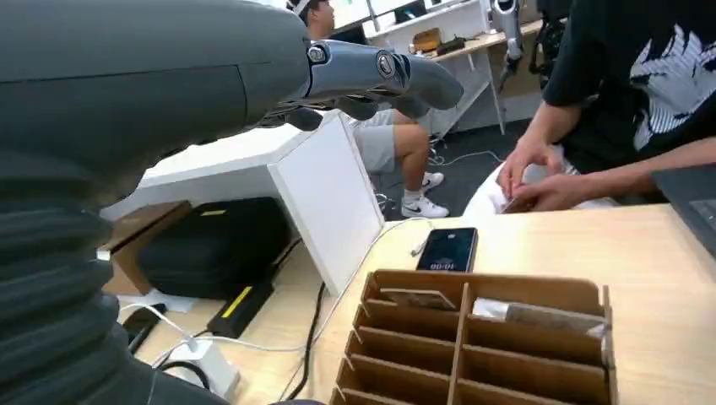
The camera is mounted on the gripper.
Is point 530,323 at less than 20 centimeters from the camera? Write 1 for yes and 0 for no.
0
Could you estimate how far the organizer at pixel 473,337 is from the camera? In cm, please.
The organizer at pixel 473,337 is at a depth of 29.3 centimeters.
